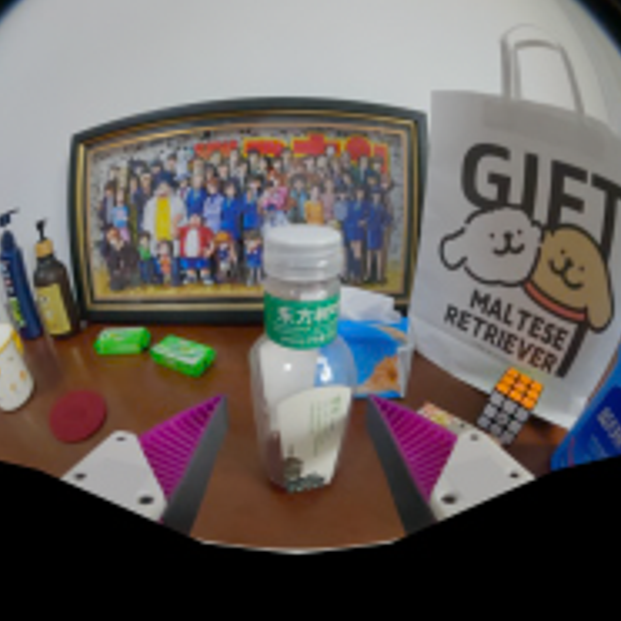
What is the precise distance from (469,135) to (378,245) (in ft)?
0.750

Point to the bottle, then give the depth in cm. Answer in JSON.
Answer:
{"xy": [305, 358], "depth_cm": 15.1}

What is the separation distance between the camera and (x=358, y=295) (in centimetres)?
29.9

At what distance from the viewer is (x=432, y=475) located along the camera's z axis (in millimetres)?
79

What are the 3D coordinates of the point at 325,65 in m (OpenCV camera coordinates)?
(0.031, -0.411, 0.360)

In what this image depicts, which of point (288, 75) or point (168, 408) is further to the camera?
point (288, 75)

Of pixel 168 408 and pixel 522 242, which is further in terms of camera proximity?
pixel 168 408

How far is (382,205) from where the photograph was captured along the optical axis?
41.8cm

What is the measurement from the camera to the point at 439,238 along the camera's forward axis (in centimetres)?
31.4

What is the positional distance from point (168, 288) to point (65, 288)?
0.614 feet

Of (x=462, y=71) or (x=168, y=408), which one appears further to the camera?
(x=462, y=71)

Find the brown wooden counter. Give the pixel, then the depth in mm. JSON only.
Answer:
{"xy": [258, 512], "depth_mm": 190}

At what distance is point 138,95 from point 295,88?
0.934ft

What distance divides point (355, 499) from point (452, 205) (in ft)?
1.022

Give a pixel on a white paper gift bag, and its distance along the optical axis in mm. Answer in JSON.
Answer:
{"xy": [535, 245], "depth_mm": 220}

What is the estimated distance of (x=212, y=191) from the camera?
0.383m

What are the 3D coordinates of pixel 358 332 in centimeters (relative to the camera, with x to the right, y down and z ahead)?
(5.0, 2.3, 29.6)

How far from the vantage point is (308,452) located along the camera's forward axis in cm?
17.3

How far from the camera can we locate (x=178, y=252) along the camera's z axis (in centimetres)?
40.2

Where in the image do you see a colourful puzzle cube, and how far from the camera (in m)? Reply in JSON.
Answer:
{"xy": [519, 395], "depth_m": 0.221}

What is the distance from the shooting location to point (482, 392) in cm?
30.8

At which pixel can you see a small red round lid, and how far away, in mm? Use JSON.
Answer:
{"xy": [78, 415], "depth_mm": 236}

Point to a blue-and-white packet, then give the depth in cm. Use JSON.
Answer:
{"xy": [368, 342], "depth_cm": 29.7}
